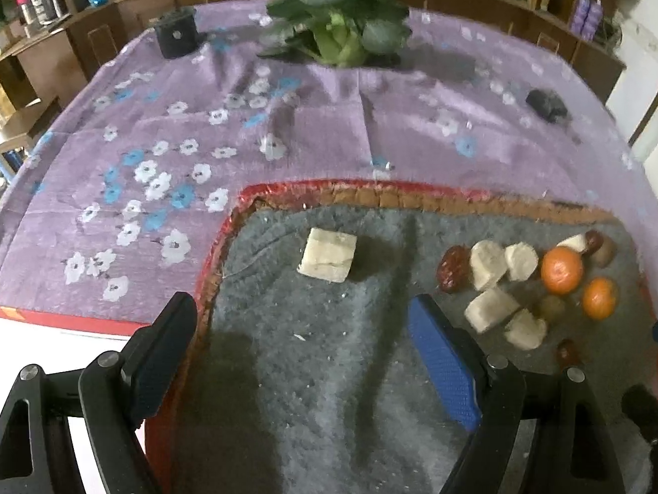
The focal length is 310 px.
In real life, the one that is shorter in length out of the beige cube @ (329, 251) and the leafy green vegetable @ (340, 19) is the beige cube.
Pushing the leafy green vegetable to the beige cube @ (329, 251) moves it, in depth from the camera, closer
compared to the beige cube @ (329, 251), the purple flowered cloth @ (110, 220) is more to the left in this shot.
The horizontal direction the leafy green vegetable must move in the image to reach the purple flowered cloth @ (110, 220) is left.
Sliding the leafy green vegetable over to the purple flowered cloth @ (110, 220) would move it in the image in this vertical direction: down.
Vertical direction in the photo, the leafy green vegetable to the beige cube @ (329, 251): down.
